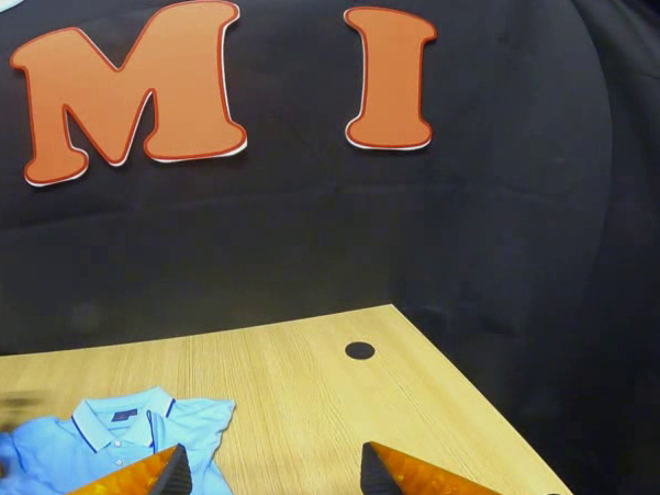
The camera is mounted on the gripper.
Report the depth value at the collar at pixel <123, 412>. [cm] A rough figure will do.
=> Roughly 40 cm.
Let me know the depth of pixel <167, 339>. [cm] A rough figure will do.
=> Around 61 cm.
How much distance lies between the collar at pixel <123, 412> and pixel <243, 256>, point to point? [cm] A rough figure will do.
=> It's about 35 cm.
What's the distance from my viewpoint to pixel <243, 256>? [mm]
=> It's roughly 585 mm from the lens.
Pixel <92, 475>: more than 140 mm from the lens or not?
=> yes
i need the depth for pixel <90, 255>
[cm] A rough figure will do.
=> Roughly 49 cm.
